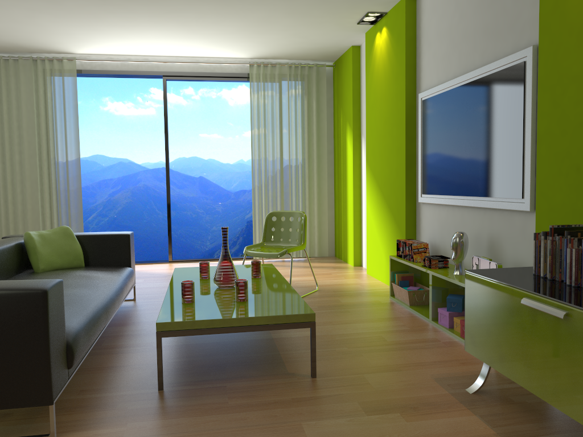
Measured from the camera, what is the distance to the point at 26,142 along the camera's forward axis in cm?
611

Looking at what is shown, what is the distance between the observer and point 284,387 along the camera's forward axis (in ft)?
8.32

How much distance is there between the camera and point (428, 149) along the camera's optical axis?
165 inches

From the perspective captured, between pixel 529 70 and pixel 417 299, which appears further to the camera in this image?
pixel 417 299

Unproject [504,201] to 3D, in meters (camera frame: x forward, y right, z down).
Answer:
(3.15, 1.33, -0.11)

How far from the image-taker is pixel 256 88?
6.54 m

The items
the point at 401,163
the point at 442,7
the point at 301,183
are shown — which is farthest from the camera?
the point at 301,183

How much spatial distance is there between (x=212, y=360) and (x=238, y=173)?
33.2ft

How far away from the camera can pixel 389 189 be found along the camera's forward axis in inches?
193

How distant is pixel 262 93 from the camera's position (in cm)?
656

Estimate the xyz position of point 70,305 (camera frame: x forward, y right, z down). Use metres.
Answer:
(2.82, -1.23, 0.49)

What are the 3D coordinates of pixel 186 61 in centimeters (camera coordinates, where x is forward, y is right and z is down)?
(637, -133, -198)

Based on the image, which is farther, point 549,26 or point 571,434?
point 549,26

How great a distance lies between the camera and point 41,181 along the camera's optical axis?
6216mm

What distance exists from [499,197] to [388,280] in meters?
1.97

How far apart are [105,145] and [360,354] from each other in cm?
1057

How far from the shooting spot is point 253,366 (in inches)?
112

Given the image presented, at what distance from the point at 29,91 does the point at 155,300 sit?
3.38 m

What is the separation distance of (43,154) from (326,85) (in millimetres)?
3709

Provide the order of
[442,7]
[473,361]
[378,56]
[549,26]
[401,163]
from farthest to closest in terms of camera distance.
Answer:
[378,56] > [401,163] > [442,7] > [473,361] > [549,26]

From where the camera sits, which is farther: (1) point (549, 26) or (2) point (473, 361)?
(2) point (473, 361)

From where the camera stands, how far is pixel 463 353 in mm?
2992

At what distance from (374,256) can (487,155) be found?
2.24 m
